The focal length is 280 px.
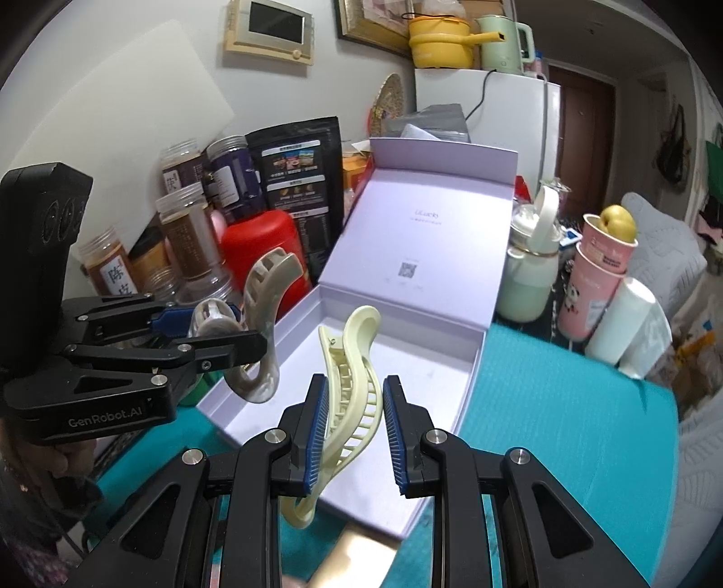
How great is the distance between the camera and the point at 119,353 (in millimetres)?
86

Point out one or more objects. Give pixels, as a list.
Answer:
- open lilac box (470, 371)

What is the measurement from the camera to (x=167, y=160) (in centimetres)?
26.3

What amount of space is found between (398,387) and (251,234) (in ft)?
0.874

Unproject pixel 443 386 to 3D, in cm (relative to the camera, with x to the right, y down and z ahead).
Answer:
(9.7, 8.7, 29.2)

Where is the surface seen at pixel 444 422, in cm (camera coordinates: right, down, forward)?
(9.1, 11.6, 25.8)

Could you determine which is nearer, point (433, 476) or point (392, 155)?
point (433, 476)

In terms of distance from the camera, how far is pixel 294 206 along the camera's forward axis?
0.386 metres

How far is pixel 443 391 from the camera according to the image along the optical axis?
0.287 m

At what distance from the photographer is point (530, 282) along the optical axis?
31.2cm

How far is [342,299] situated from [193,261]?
0.628 ft

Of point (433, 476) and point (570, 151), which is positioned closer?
point (433, 476)

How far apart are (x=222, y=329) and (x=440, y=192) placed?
34.2 cm

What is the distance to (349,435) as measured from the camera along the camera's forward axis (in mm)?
103

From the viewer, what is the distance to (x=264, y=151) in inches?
13.47

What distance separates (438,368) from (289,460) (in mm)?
268

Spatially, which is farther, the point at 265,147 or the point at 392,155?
the point at 392,155

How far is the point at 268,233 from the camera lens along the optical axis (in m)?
0.305
